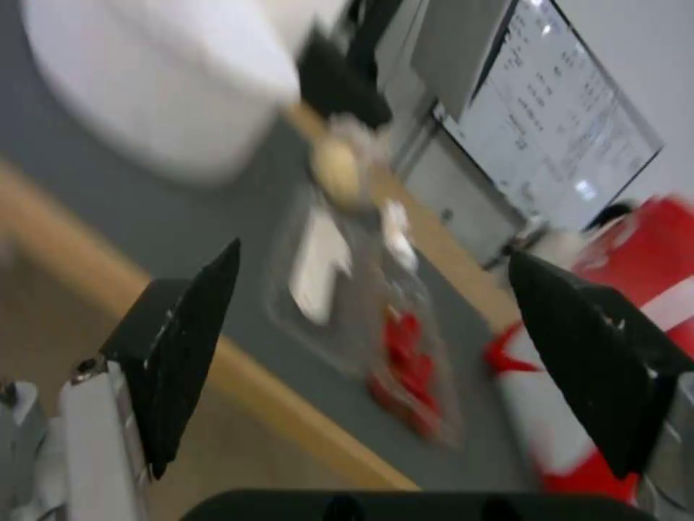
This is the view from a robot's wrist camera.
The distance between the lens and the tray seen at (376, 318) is 0.397 metres.
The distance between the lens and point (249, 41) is 0.389 metres.
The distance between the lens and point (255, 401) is 0.246 metres.
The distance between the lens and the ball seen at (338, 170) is 0.469 metres.
